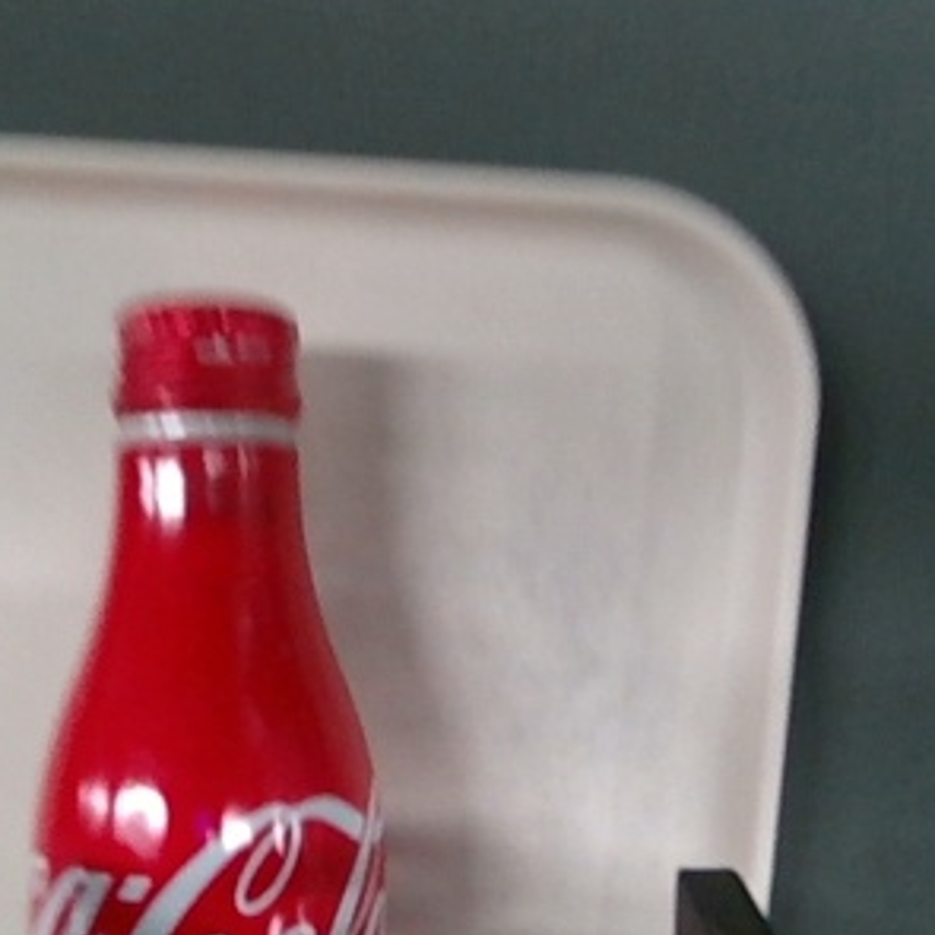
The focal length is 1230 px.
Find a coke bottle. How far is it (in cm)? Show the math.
Position in the image: (210, 825)
Edge pixels: (52, 765), (372, 765)
Apparent size = 372 - 52 = 320 px
Physical size: about 4.6 cm
Distance from the camera = focal length * physical size / apparent size = 1230 * 4.6 / 320 = 17.7 cm
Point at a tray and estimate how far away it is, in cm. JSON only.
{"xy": [591, 505], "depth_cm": 21.0}
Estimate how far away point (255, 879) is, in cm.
16.3
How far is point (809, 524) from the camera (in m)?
0.206
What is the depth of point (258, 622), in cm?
17.7
